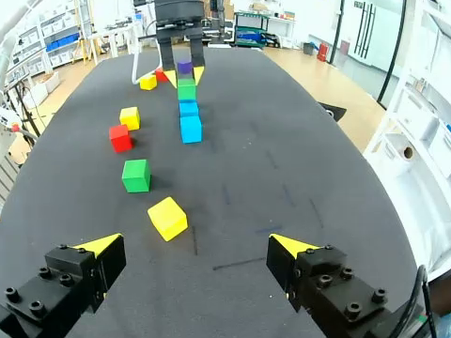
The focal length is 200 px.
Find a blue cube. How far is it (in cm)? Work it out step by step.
Pixel: (190, 123)
Edges: (191, 116), (191, 142)
Size in the image = 142 - 116 = 26 px
Actual size: about 4.0 cm
Distance = focal length * actual size / size in the image = 200 * 4.0 / 26 = 30.8 cm
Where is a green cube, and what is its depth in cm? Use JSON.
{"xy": [135, 174], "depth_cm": 23.1}
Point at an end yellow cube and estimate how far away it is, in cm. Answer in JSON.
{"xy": [147, 83], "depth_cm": 43.3}
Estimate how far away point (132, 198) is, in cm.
24.3
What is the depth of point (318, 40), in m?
3.36
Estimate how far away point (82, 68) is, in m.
3.09
